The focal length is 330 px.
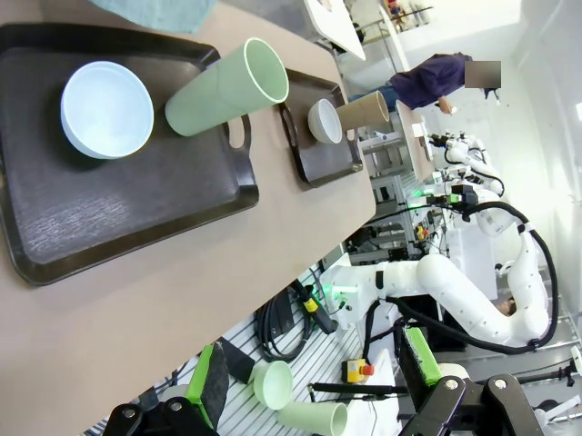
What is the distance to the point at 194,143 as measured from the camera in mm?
507

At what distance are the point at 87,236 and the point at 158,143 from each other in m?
0.180

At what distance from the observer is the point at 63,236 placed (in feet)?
0.963

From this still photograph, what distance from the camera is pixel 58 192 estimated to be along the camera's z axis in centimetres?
29.4

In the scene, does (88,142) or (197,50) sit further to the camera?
(197,50)

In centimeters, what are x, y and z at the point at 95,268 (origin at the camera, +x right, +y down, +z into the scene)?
(-22.1, 5.1, 33.8)

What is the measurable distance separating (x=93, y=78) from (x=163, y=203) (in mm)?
193

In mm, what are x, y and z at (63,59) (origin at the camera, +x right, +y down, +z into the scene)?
(-273, -202, 301)

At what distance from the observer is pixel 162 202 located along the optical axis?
43.2 cm

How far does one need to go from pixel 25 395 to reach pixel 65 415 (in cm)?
5.4

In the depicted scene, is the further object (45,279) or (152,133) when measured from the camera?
(152,133)

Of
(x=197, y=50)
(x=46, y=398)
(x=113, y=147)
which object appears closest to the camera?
(x=46, y=398)

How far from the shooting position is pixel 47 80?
28.5cm

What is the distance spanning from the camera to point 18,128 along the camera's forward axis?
25.4 cm

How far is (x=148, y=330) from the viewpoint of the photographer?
39.1 centimetres

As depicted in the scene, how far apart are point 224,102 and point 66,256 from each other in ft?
0.857

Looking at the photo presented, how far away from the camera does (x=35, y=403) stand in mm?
228

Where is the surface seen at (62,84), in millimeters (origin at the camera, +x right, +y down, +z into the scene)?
(-267, -167, 303)

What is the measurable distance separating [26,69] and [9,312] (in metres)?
0.262

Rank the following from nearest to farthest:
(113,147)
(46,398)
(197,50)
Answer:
1. (46,398)
2. (113,147)
3. (197,50)

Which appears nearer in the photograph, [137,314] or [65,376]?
[65,376]

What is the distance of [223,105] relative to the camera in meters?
0.395

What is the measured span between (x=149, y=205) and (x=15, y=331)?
0.237m
